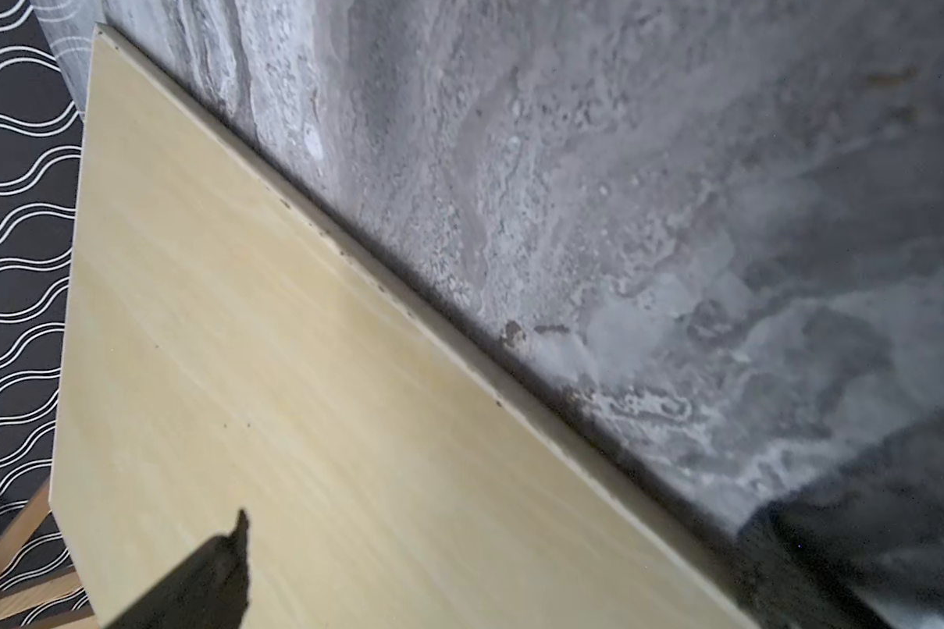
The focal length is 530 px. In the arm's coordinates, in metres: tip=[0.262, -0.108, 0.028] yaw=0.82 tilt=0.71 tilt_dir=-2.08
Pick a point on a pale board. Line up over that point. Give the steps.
Pale board: at (386, 499)
Spot straight below the gripper: (578, 478)
Gap right in the image ≈ -0.054 m
Gap up in the image ≈ -0.045 m
Image right, in the arm's axes = (cos(yaw), sin(yaw)) = (cos(0.82), sin(0.82)) = (0.682, 0.731)
Image up, in the arm's axes = (-sin(yaw), cos(yaw)) = (-0.731, 0.682)
Move = gap right × image right + gap up × image up = -0.054 × (0.682, 0.731) + (-0.045) × (-0.731, 0.682) = (-0.004, -0.070) m
Target = tip + move = (0.262, -0.108) + (-0.004, -0.070) = (0.258, -0.178) m
Length of the move = √((-0.004)² + (-0.070)²) = 0.070 m
Already lined up (within 0.02 m)? 0.070 ≥ 0.02, so no
